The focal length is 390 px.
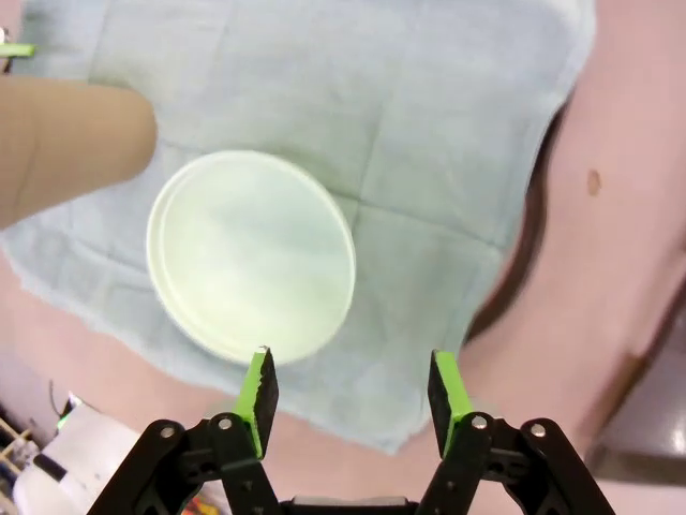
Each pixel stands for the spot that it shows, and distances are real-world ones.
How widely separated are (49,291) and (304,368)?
234 mm

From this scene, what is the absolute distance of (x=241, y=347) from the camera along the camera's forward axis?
0.677ft

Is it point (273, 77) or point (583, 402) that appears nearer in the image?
point (273, 77)

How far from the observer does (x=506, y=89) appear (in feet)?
0.58

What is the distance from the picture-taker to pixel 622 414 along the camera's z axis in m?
0.24

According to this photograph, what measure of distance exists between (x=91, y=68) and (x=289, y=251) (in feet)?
0.68

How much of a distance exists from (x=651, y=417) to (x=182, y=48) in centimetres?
44.2

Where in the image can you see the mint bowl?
(250, 253)

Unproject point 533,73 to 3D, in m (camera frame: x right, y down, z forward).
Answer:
(0.096, -0.098, 0.166)

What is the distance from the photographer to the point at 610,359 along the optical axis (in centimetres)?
22.9

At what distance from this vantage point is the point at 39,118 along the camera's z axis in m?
0.12

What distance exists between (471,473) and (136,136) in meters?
0.23

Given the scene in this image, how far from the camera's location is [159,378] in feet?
1.00

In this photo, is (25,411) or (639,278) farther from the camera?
(25,411)

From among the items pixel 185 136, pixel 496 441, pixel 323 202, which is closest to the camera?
pixel 496 441

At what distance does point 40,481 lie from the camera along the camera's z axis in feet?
1.09

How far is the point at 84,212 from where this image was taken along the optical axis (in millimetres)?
257

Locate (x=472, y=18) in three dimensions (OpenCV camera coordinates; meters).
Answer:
(0.066, -0.127, 0.165)
